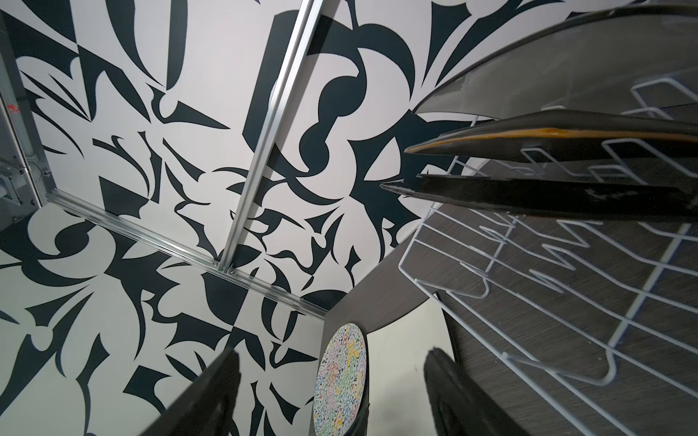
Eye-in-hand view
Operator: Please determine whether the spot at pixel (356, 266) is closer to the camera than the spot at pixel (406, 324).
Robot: No.
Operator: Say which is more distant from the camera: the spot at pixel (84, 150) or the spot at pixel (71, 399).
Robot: The spot at pixel (84, 150).
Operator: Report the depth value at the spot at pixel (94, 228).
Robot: 29.4 in.
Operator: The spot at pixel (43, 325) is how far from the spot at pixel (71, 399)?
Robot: 7.1 in.
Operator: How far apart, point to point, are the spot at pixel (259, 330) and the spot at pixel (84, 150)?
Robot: 26.3 in.
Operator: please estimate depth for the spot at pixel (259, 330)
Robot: 31.8 in.
